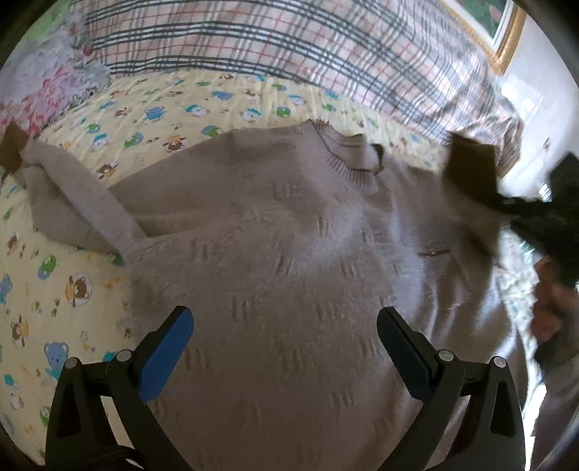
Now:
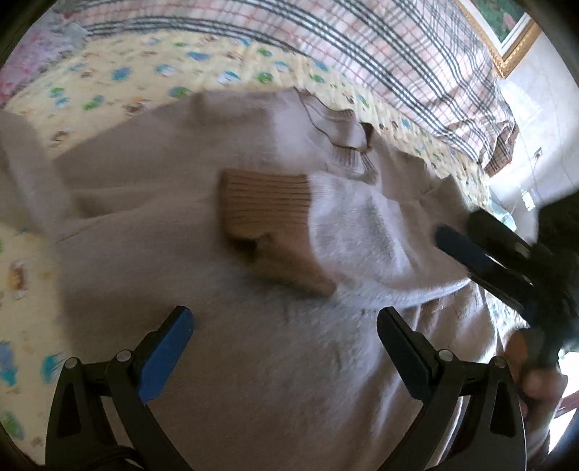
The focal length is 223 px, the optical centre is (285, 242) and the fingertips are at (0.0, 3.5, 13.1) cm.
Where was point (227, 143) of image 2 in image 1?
[259, 176]
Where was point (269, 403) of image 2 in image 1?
[304, 389]
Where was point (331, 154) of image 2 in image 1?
[348, 177]
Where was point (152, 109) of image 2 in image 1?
[190, 147]
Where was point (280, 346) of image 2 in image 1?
[315, 338]
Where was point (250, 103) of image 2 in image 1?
[274, 138]
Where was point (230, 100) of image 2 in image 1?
[257, 138]
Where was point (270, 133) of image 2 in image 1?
[294, 164]
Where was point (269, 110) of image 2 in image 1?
[291, 144]
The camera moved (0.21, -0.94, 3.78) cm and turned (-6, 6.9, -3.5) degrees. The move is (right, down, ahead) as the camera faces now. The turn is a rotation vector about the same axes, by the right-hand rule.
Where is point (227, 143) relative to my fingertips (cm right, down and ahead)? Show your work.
Match in image 1: (259, 176)
Lens distortion: small
With the camera's turn undone = (259, 176) rotated by (6, -6.9, 3.5) degrees = (235, 146)
Disparity in x = 235 - 227 = 8 px, too small to triangulate
Depth by eye ~ 16.9 cm
Right of the camera ~ -4.8 cm
Down from the camera ~ -8.2 cm
Offset = (right, down, depth) - fingertips = (-4.8, -8.2, 16.9) - (0.0, 3.5, 13.1) = (-4.8, -11.7, 3.8) cm
Is that point where the fingertips would close? no
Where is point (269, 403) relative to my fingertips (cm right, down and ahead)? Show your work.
Match in image 1: (304, 389)
Lens distortion: too large to triangulate
Depth by eye ~ 11.4 cm
Right of the camera ~ -1.0 cm
Down from the camera ~ 10.1 cm
Offset = (right, down, depth) - fingertips = (-1.0, 10.1, 11.4) - (0.0, 3.5, 13.1) = (-1.0, 6.6, -1.7) cm
Is that point where the fingertips would close? no
